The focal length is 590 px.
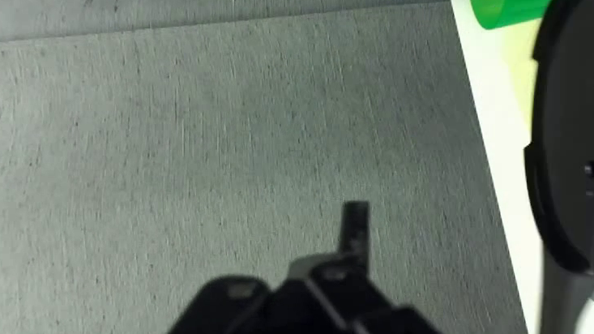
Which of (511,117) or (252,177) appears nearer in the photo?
(511,117)

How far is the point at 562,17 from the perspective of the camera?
0.635 feet

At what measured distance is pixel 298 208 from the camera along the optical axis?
922mm

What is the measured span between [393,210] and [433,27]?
1.129 ft

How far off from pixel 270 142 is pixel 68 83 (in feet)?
1.157

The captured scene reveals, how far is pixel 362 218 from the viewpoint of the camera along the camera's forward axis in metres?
0.148

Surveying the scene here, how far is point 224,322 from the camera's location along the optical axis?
0.108m

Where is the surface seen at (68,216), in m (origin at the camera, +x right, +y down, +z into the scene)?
(-0.344, 0.074, 0.956)

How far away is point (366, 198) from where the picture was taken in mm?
916

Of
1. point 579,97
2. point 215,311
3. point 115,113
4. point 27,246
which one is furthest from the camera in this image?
point 115,113

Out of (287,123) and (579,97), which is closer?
(579,97)

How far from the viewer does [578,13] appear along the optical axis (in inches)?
7.28

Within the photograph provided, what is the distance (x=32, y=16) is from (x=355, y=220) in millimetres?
1079

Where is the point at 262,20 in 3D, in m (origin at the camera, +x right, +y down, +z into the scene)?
(-0.057, -0.256, 1.049)

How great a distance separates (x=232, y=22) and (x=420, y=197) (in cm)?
45.0

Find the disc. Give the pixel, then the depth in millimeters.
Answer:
(576, 124), 190 millimeters

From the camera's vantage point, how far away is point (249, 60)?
3.362 feet

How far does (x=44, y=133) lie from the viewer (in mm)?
1007
